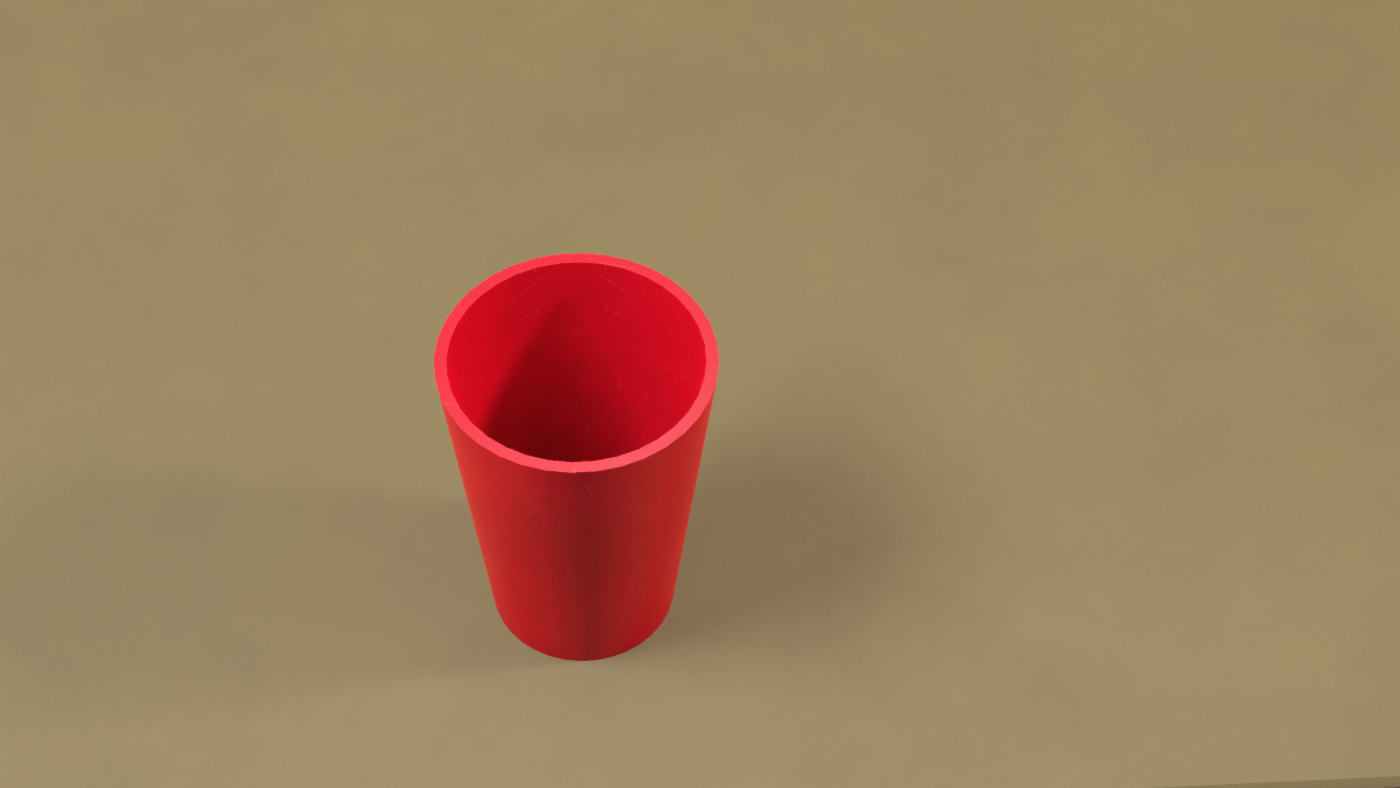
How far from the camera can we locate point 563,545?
2.312ft

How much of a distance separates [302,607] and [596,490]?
0.390 ft

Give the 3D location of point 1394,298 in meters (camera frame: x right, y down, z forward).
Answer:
(0.200, -0.027, 0.837)

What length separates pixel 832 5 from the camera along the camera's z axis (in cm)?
91.1

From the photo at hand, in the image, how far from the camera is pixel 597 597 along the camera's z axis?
0.727 metres

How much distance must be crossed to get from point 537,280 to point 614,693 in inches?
4.36

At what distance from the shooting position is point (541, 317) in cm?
72.7

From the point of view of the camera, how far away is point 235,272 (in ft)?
2.748

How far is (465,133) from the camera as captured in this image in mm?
874

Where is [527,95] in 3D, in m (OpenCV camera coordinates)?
(-0.052, -0.091, 0.884)

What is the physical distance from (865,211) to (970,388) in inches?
2.84

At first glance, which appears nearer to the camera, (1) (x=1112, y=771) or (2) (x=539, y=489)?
(2) (x=539, y=489)

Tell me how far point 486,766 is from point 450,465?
97 millimetres

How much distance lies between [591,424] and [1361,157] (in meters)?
0.266

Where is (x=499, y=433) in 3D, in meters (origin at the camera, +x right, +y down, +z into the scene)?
(-0.051, 0.010, 0.743)

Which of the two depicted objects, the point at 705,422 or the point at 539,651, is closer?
the point at 705,422

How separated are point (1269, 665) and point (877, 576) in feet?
0.343

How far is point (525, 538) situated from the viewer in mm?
707

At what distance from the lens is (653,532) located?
0.712 metres

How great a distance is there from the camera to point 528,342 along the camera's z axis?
731 millimetres
